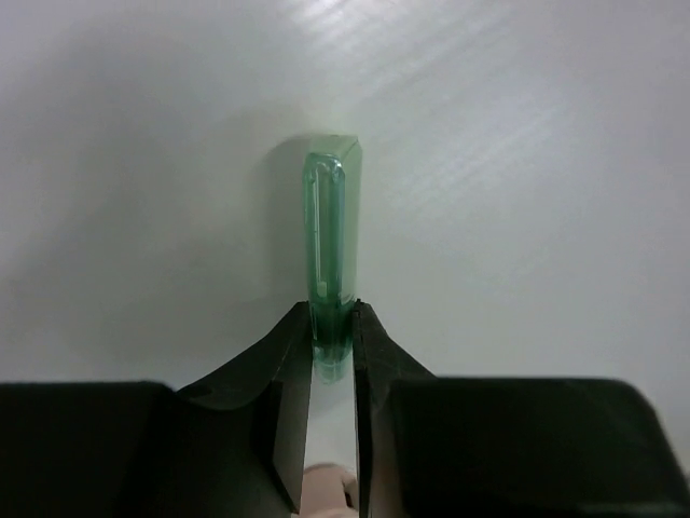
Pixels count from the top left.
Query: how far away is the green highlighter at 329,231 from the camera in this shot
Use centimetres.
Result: 10.9 centimetres or so.
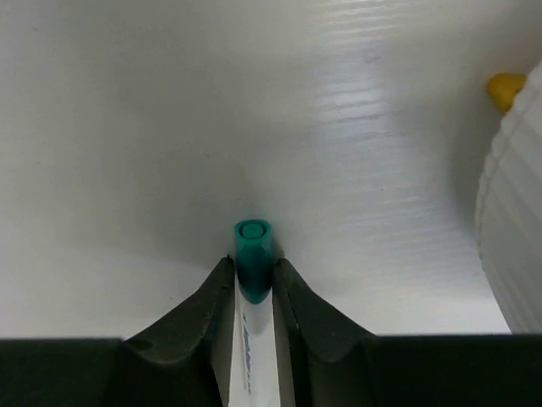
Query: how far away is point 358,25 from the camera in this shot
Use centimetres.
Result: 9.7 centimetres or so.
